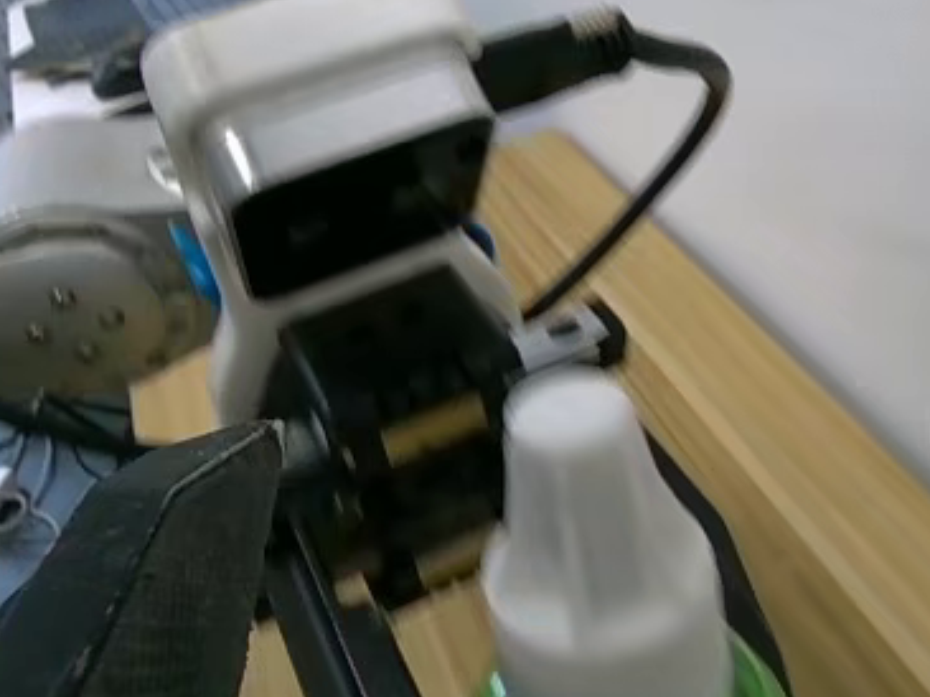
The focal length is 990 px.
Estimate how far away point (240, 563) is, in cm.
9.0
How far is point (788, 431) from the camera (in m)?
0.412
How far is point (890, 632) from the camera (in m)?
0.333
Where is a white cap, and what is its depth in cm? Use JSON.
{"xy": [600, 573], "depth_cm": 10.3}
